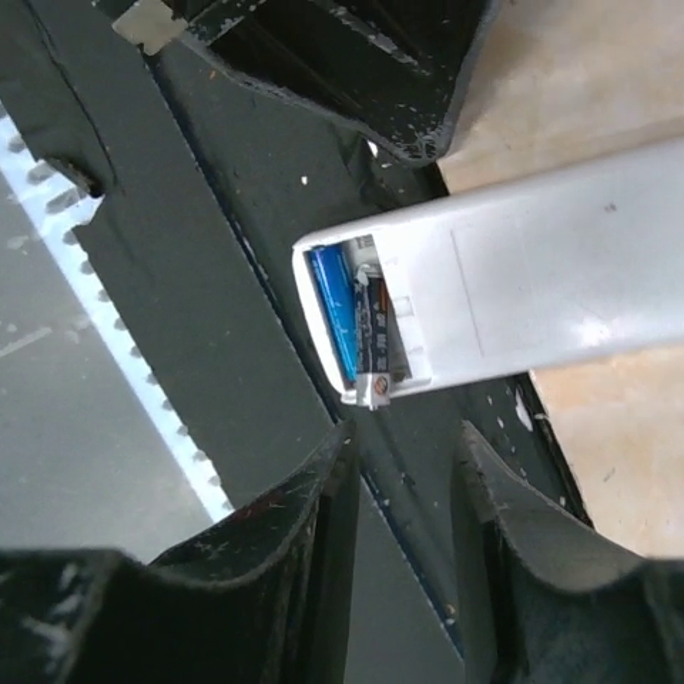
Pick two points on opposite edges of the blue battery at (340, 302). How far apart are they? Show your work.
Real size: about 3.4 cm
Endpoints: (324, 247), (356, 355)
Size in pixels = sqrt((356 - 324)^2 + (355 - 247)^2) = 113 px
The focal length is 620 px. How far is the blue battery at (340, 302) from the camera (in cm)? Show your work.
Distance = focal length * real size / size in pixels = 620 * 3.4 / 113 = 18.7 cm
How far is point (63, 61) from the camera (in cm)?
18.4
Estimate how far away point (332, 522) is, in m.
0.09
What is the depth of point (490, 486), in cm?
10.0
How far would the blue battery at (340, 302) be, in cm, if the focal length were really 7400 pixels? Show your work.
Distance = focal length * real size / size in pixels = 7400 * 3.4 / 113 = 222.7 cm
